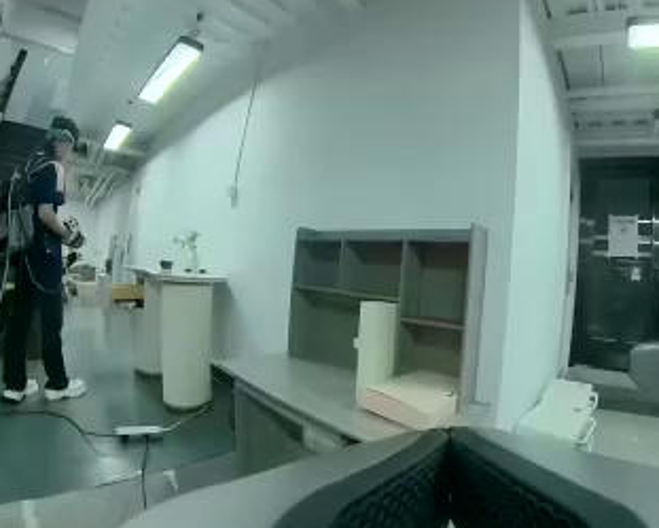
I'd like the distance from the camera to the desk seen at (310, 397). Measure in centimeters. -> 103 centimeters
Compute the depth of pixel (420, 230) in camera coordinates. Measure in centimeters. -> 110 centimeters
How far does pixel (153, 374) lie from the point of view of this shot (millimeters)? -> 2146 millimeters
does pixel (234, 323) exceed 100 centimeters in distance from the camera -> Yes
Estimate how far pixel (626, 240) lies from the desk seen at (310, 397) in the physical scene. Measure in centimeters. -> 362 centimeters
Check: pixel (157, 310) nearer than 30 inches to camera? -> No
